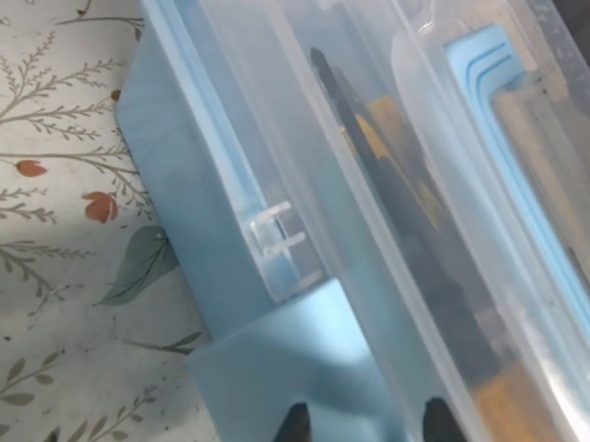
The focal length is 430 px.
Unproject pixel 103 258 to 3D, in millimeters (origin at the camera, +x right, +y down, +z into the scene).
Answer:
(-66, 11, 169)

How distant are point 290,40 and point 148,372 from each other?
11.7 cm

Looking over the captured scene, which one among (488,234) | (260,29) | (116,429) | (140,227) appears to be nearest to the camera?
(488,234)

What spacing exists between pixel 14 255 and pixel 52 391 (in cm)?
4.2

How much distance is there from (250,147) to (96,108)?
3.60 inches

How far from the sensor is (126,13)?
20.6 cm

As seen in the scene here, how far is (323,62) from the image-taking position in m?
0.110

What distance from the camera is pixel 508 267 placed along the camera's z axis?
8.9 cm

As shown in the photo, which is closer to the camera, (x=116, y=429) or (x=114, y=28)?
(x=116, y=429)

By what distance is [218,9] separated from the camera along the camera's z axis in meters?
0.122

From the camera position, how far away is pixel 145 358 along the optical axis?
16.5 centimetres

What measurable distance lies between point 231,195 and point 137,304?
69mm

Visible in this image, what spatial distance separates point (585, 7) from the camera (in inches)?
21.33

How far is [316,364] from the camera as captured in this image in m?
0.109

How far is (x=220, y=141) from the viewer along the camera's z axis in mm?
126

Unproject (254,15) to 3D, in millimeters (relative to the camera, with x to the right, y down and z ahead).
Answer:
(-10, -52, 116)

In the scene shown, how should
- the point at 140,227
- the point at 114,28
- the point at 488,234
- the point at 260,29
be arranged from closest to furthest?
the point at 488,234
the point at 260,29
the point at 140,227
the point at 114,28

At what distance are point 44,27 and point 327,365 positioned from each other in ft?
0.551

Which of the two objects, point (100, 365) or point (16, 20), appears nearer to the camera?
point (100, 365)

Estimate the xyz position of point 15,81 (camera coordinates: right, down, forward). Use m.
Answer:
(-0.100, -0.049, 0.173)

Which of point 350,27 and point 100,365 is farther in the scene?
point 100,365

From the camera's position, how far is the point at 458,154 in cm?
9.4

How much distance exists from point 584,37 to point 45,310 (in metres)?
0.694
